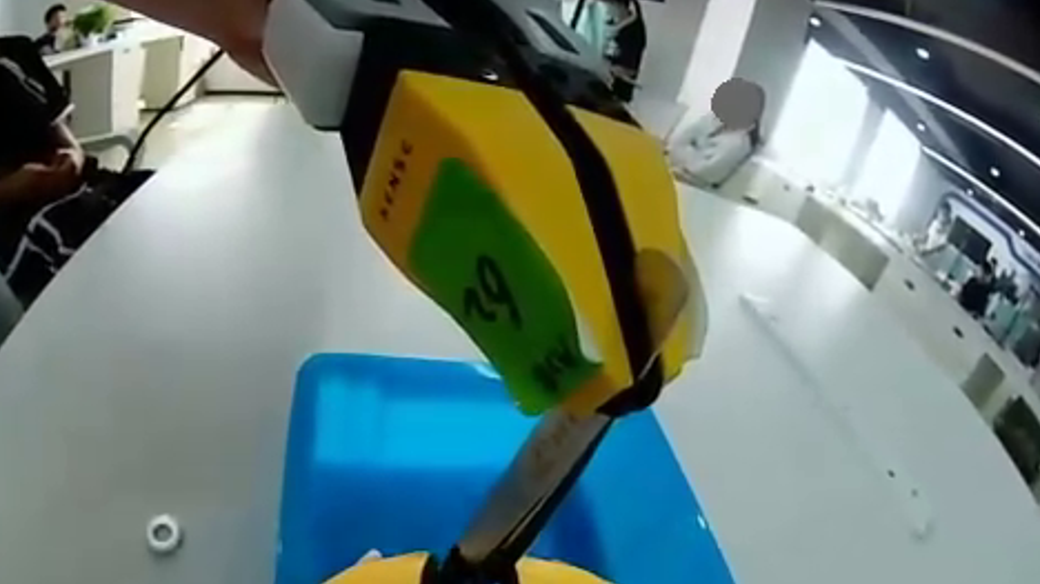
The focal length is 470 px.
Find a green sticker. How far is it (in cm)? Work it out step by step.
Location: (476, 258)
Edges: (426, 198), (578, 387)
Span in the image = √((578 - 426)² + (387 - 198)²) = 243 px
Actual span ≈ 2.9 cm
Depth = focal length × actual span / span in the image = 470 × 2.9 / 243 = 5.6 cm
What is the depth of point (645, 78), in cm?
346.2
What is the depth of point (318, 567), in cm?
13.1
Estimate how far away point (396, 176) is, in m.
0.058
